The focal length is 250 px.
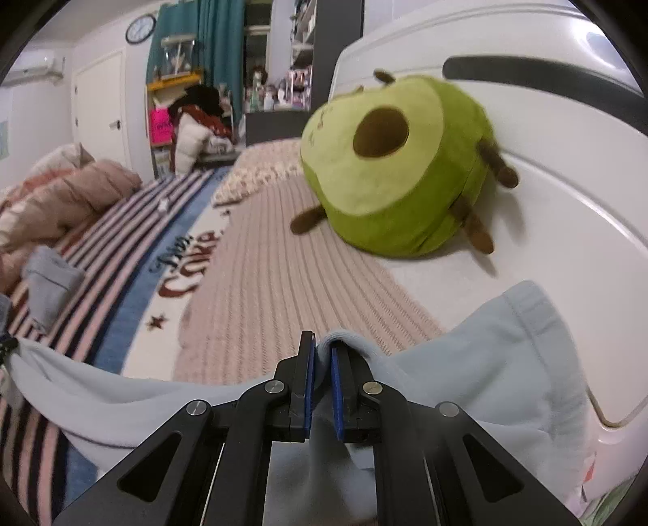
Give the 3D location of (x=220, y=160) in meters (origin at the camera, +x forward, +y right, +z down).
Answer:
(1.552, -0.689, -0.824)

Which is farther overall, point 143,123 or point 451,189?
point 143,123

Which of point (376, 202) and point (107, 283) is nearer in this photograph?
point (376, 202)

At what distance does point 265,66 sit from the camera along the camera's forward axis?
194.0cm

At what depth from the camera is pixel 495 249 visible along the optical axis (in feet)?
0.894

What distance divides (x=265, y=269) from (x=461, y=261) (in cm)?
24.8

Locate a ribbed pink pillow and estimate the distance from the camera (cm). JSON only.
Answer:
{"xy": [275, 259], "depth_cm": 33.2}

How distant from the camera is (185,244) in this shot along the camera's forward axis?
0.516m

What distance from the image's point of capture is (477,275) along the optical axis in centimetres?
25.0

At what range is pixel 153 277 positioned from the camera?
42.1 cm

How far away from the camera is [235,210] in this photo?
50.1 cm

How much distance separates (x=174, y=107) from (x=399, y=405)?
7.496 feet

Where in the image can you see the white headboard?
[567, 182]

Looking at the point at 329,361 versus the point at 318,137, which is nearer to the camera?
the point at 329,361

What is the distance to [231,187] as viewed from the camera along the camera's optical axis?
2.205 ft

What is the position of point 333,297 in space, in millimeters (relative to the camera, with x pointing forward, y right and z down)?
(265, 17, 23)

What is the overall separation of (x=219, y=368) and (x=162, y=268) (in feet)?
1.165

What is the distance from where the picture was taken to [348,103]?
0.333 m

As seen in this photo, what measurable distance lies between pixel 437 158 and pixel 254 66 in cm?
283.6
